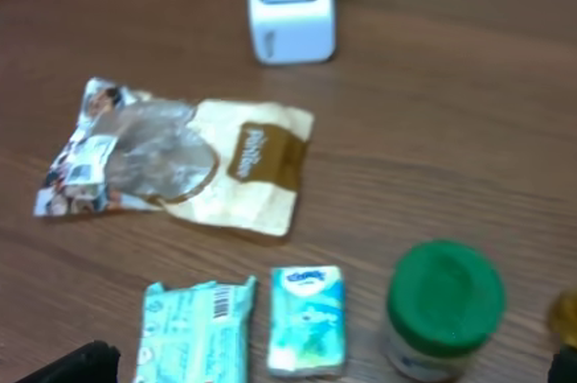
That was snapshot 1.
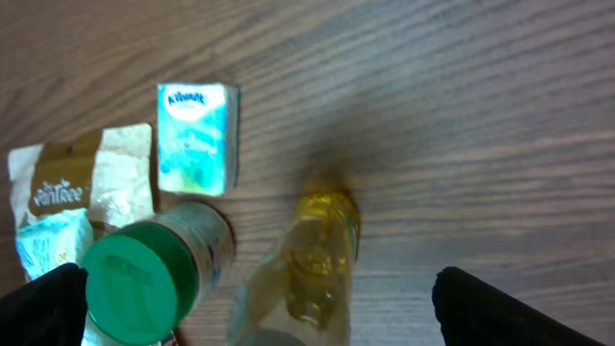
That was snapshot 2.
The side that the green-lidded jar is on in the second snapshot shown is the left.
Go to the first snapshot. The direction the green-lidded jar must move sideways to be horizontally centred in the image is left.
